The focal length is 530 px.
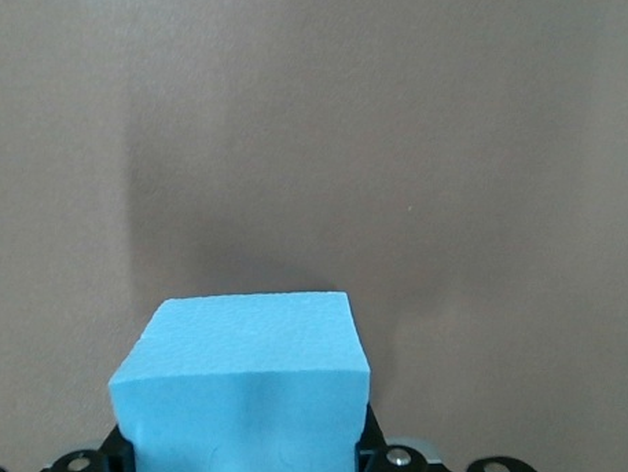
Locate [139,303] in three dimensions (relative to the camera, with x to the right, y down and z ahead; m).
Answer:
(-0.059, 0.023, 0.177)

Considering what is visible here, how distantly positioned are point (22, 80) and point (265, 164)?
81 millimetres

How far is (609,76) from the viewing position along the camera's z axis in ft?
0.565

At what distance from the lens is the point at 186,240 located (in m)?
0.174

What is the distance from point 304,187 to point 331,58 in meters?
0.042

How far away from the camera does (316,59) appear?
0.165 meters

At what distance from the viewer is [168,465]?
124 mm

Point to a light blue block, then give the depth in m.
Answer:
(243, 397), 0.123 m

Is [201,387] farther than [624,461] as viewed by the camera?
No

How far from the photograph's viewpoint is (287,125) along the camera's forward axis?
16.9cm

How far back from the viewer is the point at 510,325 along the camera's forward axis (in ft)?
0.614

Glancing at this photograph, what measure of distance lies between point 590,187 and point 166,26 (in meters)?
0.147

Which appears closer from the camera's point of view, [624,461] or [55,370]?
[55,370]

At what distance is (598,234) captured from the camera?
183 mm

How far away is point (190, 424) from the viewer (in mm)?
123

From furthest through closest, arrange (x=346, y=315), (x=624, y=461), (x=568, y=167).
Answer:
(x=624, y=461) → (x=568, y=167) → (x=346, y=315)

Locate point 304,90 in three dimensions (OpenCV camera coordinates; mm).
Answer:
(-3, -46, 167)
